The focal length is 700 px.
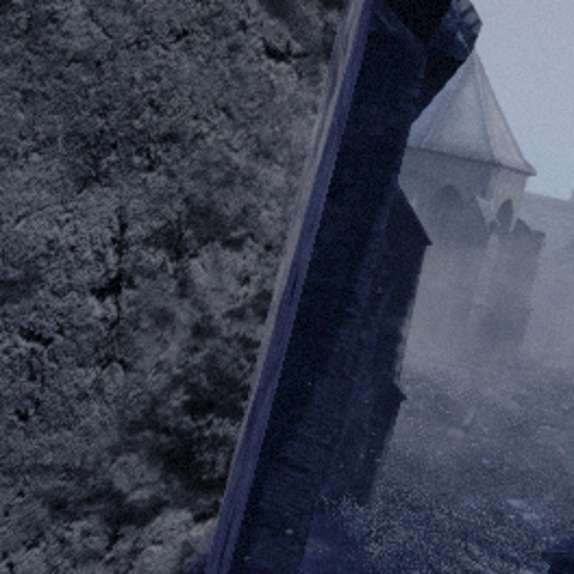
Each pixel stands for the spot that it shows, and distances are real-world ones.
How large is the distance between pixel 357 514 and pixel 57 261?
1158 centimetres

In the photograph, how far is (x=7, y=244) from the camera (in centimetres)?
118

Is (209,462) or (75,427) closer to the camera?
(75,427)

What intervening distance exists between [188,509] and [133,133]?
89cm

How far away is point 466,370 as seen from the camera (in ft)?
87.6

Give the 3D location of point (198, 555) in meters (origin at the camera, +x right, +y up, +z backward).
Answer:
(-0.23, -0.62, -1.75)

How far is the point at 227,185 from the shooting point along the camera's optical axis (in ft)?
4.86

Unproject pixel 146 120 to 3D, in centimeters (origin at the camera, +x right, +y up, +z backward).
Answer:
(-28, 33, -130)

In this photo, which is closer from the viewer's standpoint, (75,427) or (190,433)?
(75,427)

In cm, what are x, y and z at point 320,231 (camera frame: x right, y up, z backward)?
(31, 64, -763)

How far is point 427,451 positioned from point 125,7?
49.3 ft

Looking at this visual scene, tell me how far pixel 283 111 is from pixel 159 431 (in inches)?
29.7

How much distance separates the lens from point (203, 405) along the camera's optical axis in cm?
162

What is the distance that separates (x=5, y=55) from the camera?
3.51 ft

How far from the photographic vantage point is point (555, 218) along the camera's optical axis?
2689 inches

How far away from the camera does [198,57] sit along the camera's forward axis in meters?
1.34

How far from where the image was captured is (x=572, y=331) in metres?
45.4

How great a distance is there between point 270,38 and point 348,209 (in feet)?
20.2

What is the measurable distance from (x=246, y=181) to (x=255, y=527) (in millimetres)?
7236

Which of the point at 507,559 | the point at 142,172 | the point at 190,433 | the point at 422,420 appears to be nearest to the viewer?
the point at 142,172

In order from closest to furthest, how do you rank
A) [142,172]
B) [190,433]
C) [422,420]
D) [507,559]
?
[142,172] → [190,433] → [507,559] → [422,420]

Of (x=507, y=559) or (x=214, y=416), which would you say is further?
(x=507, y=559)

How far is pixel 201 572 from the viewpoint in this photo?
5.81 feet
